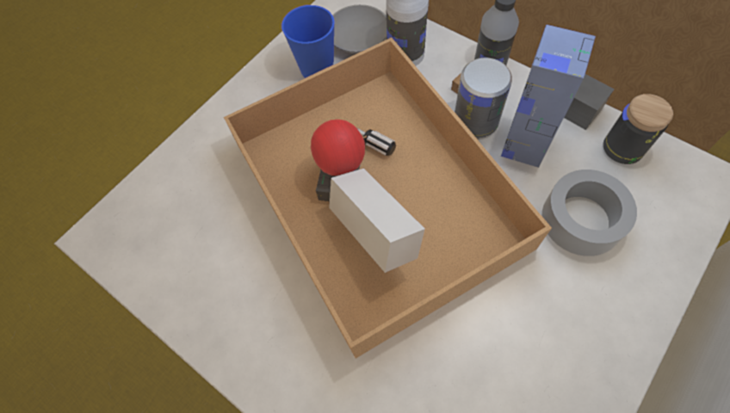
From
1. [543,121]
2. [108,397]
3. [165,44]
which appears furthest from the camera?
[165,44]

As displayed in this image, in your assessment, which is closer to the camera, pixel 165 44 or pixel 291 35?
pixel 291 35

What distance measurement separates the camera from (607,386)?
0.620 meters

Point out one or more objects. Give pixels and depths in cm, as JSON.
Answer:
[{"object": "cup", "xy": [307, 30], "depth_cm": 84.6}, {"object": "screwdriver", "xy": [379, 142], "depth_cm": 77.0}, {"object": "jar", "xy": [637, 128], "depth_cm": 68.9}, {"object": "cube", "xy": [588, 101], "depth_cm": 75.4}]

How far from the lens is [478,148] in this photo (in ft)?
2.318

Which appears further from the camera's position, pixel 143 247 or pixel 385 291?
pixel 143 247

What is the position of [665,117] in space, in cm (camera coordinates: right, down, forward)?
(41.3, -12.2, 67.5)

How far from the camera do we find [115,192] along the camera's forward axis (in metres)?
0.789

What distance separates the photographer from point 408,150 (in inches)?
31.13

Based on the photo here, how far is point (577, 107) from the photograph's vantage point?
0.771 meters

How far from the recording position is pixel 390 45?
2.659 feet

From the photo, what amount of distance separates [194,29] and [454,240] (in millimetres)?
1536

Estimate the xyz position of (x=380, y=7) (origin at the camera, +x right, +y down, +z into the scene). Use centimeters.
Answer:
(3.1, -38.2, 94.3)

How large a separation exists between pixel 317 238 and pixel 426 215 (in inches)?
6.57

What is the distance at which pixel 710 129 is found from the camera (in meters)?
1.130

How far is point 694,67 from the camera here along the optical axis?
104.3 cm

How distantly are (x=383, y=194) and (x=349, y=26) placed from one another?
16.28 inches

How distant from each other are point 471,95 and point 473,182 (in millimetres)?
132
